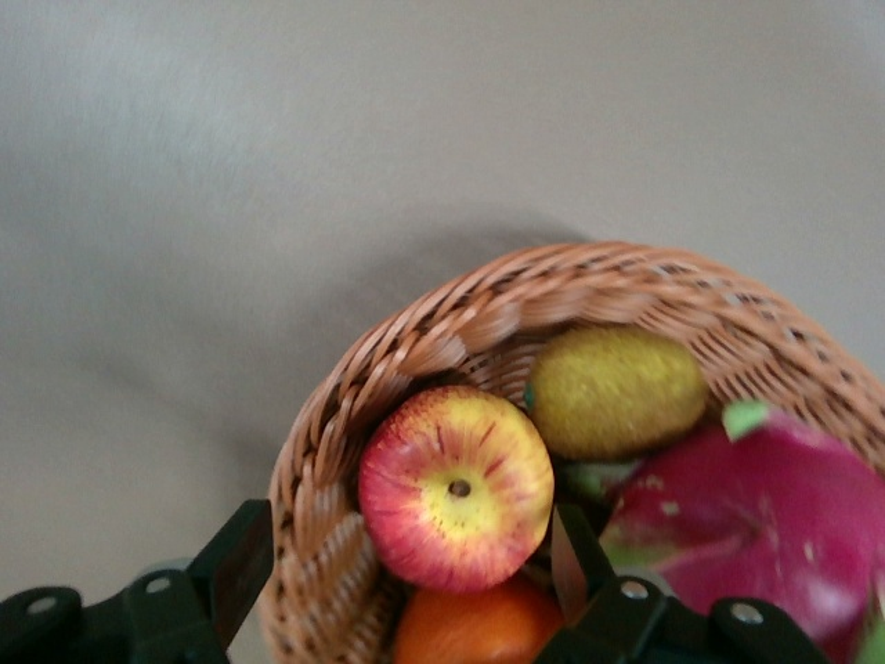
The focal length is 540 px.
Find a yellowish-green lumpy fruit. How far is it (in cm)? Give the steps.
Pixel: (616, 390)
Endpoints: (526, 393), (710, 393)
Apparent span = 710 − 526 = 184 px
True span ≈ 6.6 cm
Depth = focal length × true span ÷ apparent span = 540 × 6.6 ÷ 184 = 19.4 cm
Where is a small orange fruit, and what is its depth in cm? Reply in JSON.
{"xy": [470, 630], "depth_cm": 18.6}
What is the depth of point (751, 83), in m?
0.24
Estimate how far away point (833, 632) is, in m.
0.15
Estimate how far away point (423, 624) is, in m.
0.19
